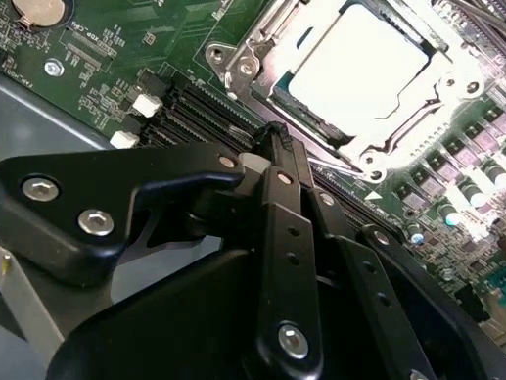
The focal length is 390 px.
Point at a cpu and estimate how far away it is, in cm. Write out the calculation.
Position in the image: (358, 68)
Endpoints: (323, 119), (393, 29)
Span in pixels = √((393 - 323)² + (119 - 29)²) = 114 px
Real span ≈ 4.4 cm
Distance = focal length × real span / span in pixels = 390 × 4.4 / 114 = 15.1 cm
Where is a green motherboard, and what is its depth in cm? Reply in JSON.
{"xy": [124, 15], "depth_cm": 15.4}
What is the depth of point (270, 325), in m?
0.066
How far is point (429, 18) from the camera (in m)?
0.150
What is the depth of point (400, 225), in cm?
20.6
